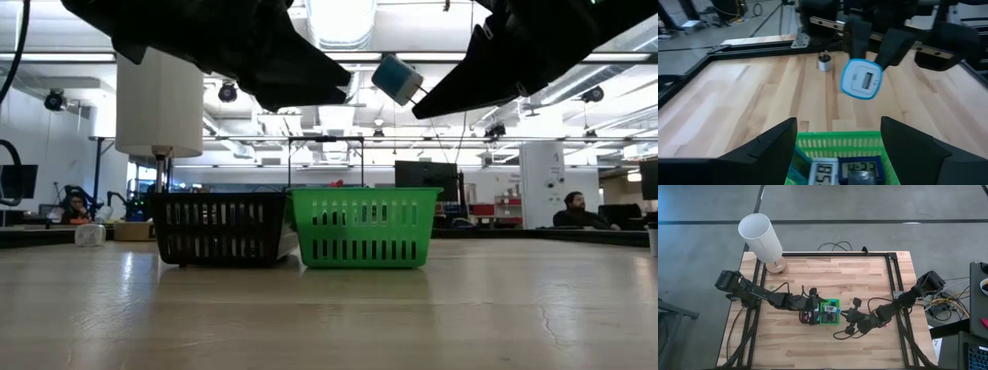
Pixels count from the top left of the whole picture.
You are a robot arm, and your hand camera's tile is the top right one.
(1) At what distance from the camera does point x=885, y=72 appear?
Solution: about 41.3cm
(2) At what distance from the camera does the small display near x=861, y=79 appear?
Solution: about 12.2cm
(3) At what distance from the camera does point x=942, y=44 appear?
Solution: about 17.8cm
